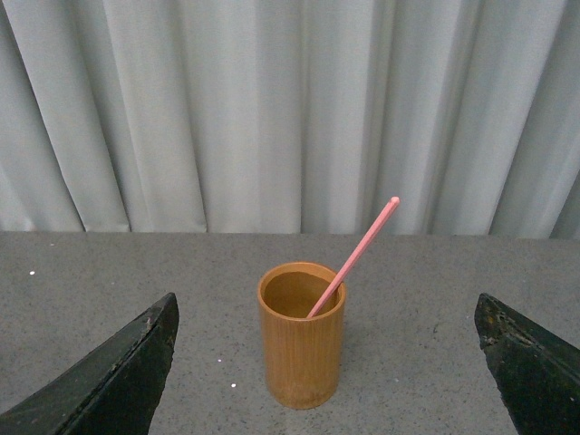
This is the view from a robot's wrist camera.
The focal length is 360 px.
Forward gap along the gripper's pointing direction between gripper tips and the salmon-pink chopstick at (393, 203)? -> Approx. 19.3 cm
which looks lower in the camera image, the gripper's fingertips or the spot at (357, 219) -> The gripper's fingertips
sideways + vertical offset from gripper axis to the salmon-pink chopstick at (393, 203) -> Right 7.8 cm, down 6.8 cm
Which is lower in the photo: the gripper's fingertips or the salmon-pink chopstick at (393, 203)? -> The gripper's fingertips
